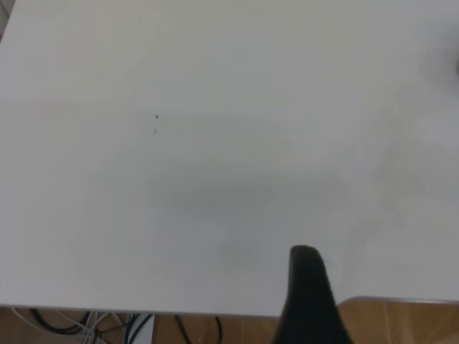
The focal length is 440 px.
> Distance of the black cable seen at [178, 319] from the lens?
The distance from the camera to the black cable seen at [178, 319] is 131.2 cm.
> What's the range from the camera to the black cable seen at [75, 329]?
The black cable seen at [75, 329] lies at roughly 127.4 cm from the camera.
